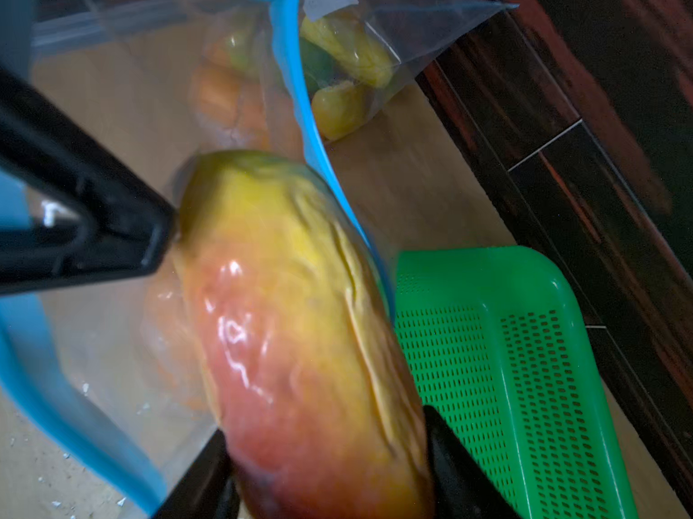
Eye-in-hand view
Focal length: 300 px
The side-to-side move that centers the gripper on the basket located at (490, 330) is 21 cm right.
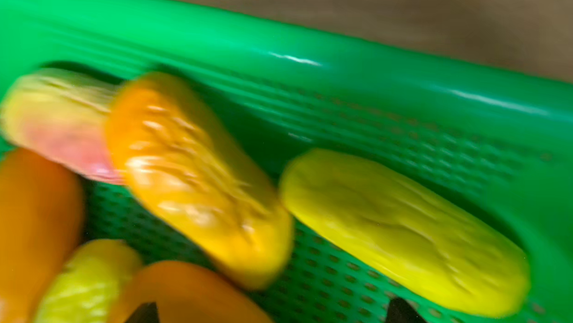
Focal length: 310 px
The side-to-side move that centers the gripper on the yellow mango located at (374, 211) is 5 cm right.
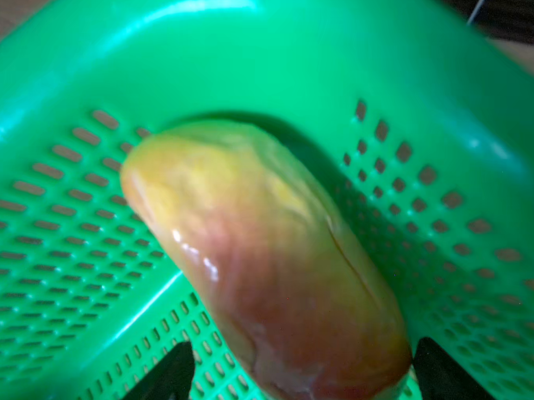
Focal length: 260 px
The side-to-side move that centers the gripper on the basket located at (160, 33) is 4 cm left.
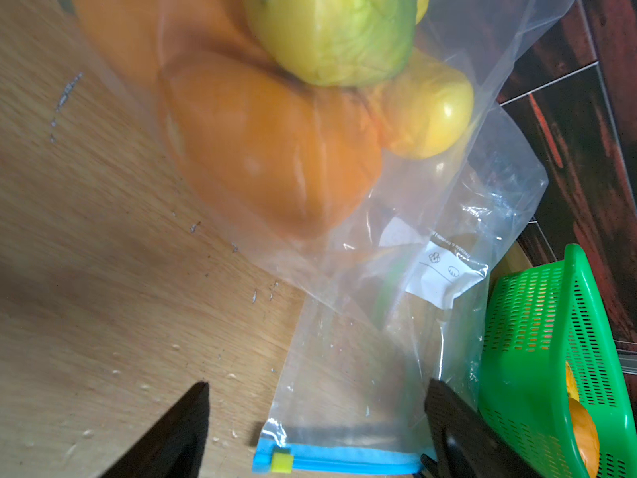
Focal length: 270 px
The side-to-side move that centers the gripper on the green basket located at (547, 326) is 24 cm right.
